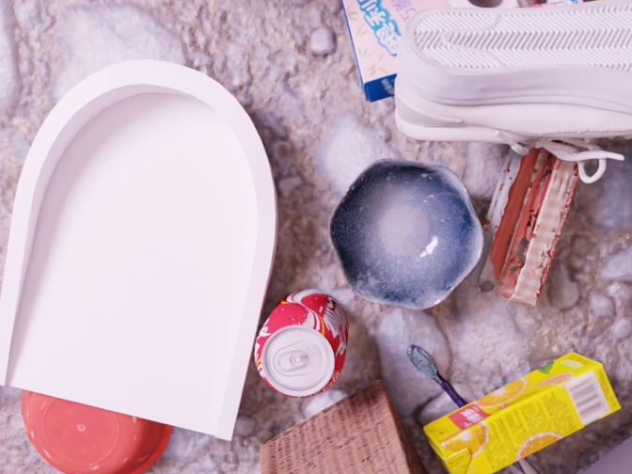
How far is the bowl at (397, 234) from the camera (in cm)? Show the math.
Opposite edges: (330, 234), (483, 234)
Actual size ≈ 11.3 cm
Apparent size = 483 − 330 = 153 px
Focal length ≈ 860 px
Distance = focal length × actual size ÷ apparent size = 860 × 11.3 ÷ 153 = 63.5 cm
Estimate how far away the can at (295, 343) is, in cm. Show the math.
Opposite edges: (301, 289), (301, 397)
Actual size ≈ 8.0 cm
Apparent size = 397 − 289 = 108 px
Distance = focal length × actual size ÷ apparent size = 860 × 8.0 ÷ 108 = 63.7 cm
